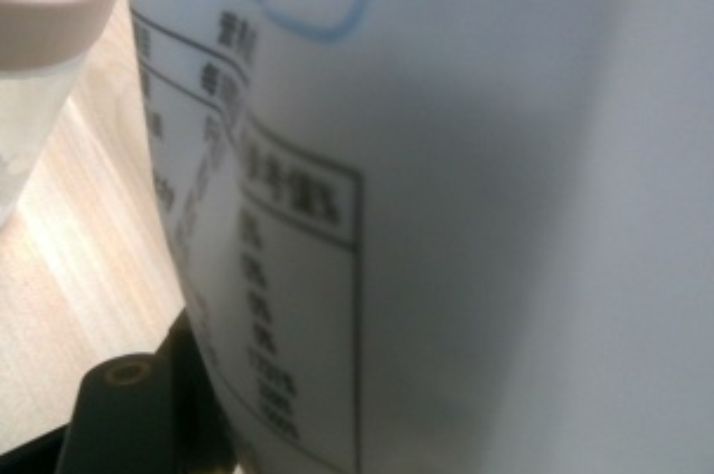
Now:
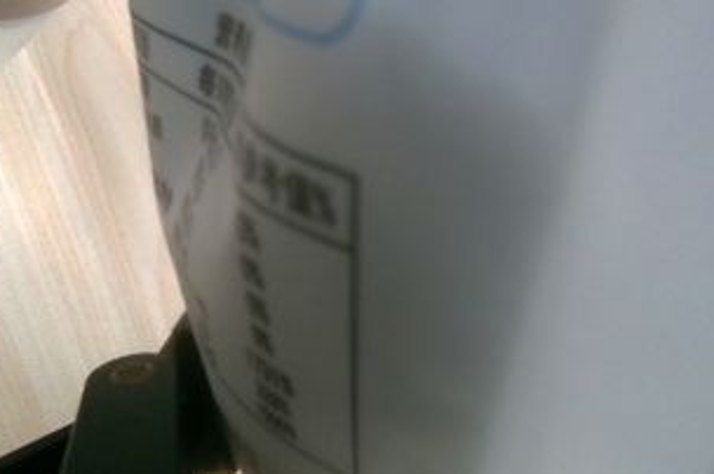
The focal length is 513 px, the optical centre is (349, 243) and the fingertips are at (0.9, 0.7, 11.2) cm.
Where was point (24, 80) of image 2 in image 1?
[83, 141]
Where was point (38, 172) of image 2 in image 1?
[105, 219]
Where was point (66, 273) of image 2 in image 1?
[140, 302]
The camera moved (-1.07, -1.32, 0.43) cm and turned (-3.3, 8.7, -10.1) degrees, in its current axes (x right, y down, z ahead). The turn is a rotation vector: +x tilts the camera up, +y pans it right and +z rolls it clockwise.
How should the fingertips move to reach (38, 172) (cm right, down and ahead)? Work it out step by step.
Match in image 1: (105, 219)
Lens distortion: small
Corrected for the turn = (105, 219) rotated by (3.3, -8.7, 10.1) degrees = (11, 132)
Shift in y = 132 - 172 = -40 px
Pixels from centre = 132 - 243 = -111 px
Depth = (focal length * move down - pixels from centre * move ahead) / shift = (513 * (-1.32) - (-111) * 0.43) / (-40) = (-677.16 - (-47.73)) / (-40) = -629.43 / (-40) = 15.7 cm
Right of the camera = (x - centre x) * depth / focal length = (38 - 349) * 15.7 / 513 = -9.5 cm
Down from the camera = (y - centre y) * depth / focal length = (172 - 243) * 15.7 / 513 = -2.2 cm
Offset = (right, down, depth) - fingertips = (-9.5, -2.2, 15.7) - (0.9, 0.7, 11.2) = (-10.4, -2.9, 4.5) cm
Would closing now pinch that exact spot? no
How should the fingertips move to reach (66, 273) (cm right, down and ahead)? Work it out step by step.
Match in image 1: (140, 302)
Lens distortion: small
Corrected for the turn = (140, 302) rotated by (3.3, -8.7, 10.1) degrees = (38, 228)
Shift in y = 228 - 273 = -45 px
Pixels from centre = 228 - 243 = -15 px
Depth = (focal length * move down - pixels from centre * move ahead) / shift = (513 * (-1.32) - (-15) * 0.43) / (-45) = (-677.16 - (-6.45)) / (-45) = -670.71 / (-45) = 14.9 cm
Right of the camera = (x - centre x) * depth / focal length = (66 - 349) * 14.9 / 513 = -8.2 cm
Down from the camera = (y - centre y) * depth / focal length = (273 - 243) * 14.9 / 513 = 0.9 cm
Offset = (right, down, depth) - fingertips = (-8.2, 0.9, 14.9) - (0.9, 0.7, 11.2) = (-9.1, 0.2, 3.7) cm
Would closing now pinch that exact spot? no
